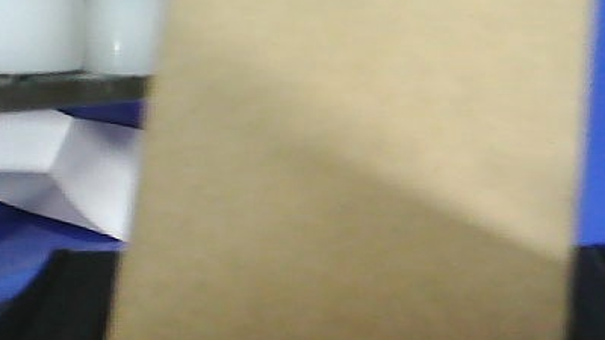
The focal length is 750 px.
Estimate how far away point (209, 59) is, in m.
0.087
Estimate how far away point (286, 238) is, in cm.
8.4
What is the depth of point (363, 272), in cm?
8.2
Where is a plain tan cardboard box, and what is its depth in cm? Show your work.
Location: (339, 306)
Endpoints: (153, 101), (580, 137)
Span in the image = √((580 − 153)² + (137 − 101)²) = 429 px
Actual span ≈ 4.8 cm
Depth = focal length × actual span ÷ span in the image = 750 × 4.8 ÷ 429 = 8.4 cm
